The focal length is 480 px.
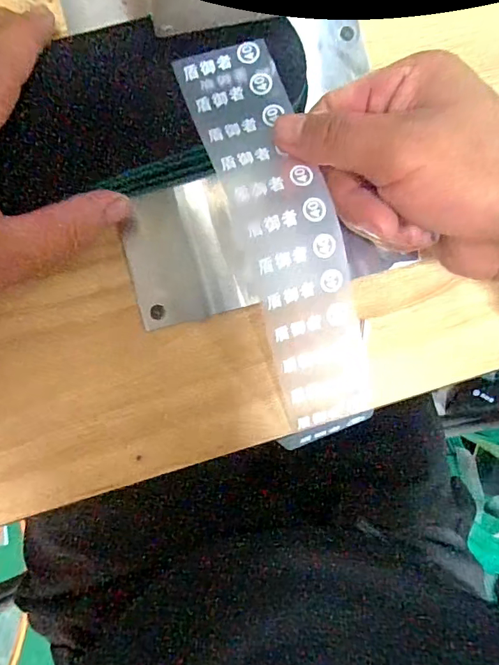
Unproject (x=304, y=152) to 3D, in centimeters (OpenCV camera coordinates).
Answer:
(2.3, -7.7, 20.6)

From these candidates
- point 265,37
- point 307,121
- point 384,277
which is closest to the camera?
point 307,121

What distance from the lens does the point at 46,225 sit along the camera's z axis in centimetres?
19.6

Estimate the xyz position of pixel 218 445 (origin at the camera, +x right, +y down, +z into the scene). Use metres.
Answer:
(-0.015, 0.055, 0.237)

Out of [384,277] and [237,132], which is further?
[384,277]

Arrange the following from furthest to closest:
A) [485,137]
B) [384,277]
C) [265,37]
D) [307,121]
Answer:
[384,277] → [265,37] → [307,121] → [485,137]

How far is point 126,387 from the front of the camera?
23.4 centimetres

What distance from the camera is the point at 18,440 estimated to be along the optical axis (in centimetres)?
22.9

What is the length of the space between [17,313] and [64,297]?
23mm

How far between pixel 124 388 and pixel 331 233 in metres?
0.12

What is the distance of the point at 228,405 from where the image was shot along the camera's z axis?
0.24 meters

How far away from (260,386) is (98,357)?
0.263 feet

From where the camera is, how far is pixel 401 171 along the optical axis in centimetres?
17.9

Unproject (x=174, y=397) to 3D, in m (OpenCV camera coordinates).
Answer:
(-0.037, 0.032, 0.237)

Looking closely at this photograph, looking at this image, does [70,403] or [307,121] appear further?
[70,403]

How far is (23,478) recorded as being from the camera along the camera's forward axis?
0.23 meters

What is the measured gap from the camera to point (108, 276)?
23.3 centimetres

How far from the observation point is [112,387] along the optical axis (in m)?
0.23

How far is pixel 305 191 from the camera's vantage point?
0.21 meters

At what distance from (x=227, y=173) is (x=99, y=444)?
139 millimetres

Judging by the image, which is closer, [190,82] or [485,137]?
[485,137]

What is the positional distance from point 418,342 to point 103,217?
16.9cm
